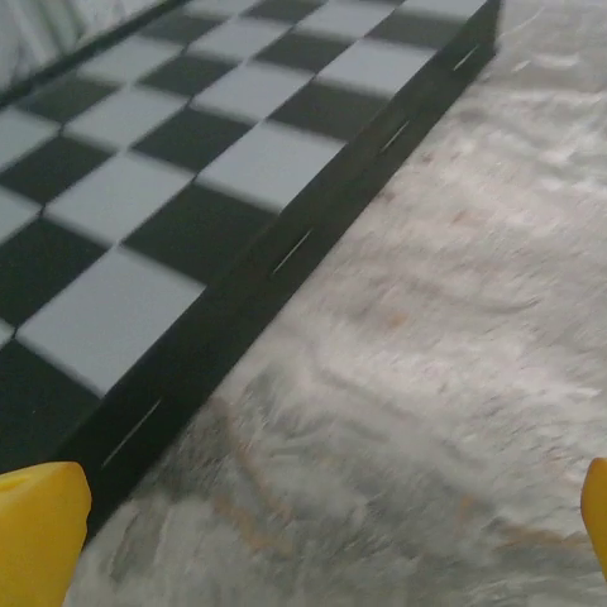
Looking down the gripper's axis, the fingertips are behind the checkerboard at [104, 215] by 10.1 cm.
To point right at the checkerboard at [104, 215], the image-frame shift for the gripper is up.
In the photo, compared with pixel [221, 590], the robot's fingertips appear higher.
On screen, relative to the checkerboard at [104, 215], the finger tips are lower.
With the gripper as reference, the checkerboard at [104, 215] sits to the left.
